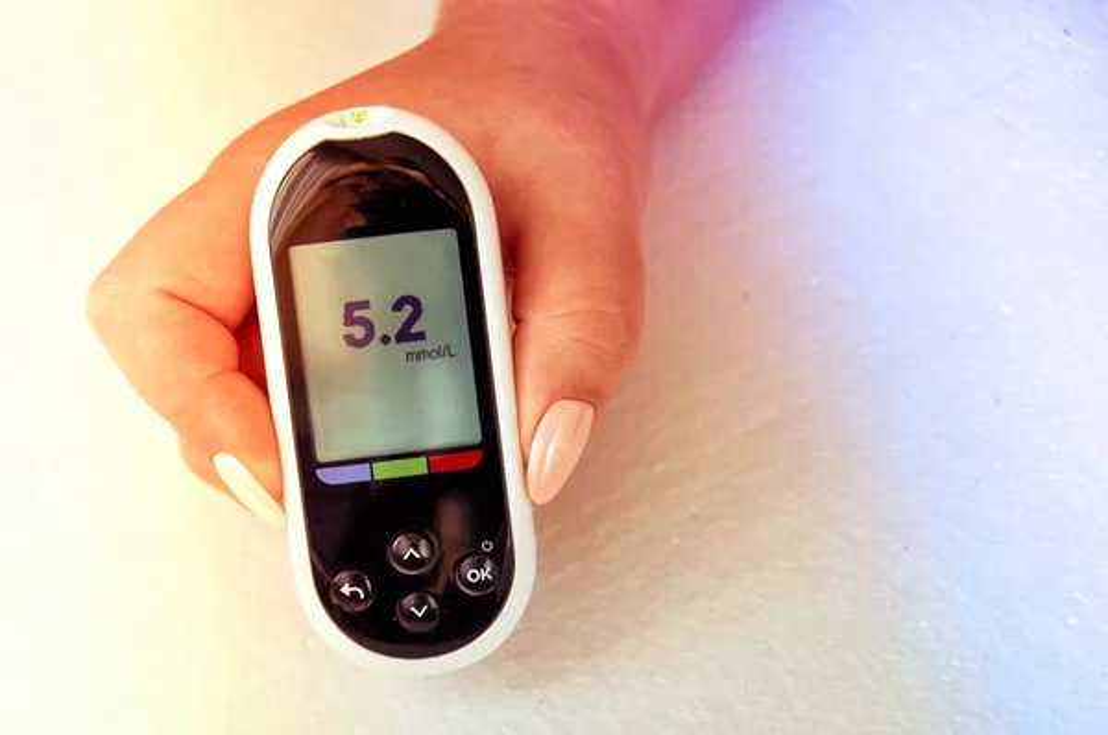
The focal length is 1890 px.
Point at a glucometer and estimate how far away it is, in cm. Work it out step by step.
Location: (394, 390)
Edge pixels: (355, 113), (427, 673)
Apparent span = sqrt((427 - 355)^2 + (673 - 113)^2) = 565 px
Actual span: about 10.0 cm
Depth = focal length * actual span / apparent span = 1890 * 10.0 / 565 = 33.5 cm
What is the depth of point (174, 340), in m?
0.347
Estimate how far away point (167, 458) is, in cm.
39.2
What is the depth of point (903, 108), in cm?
41.4
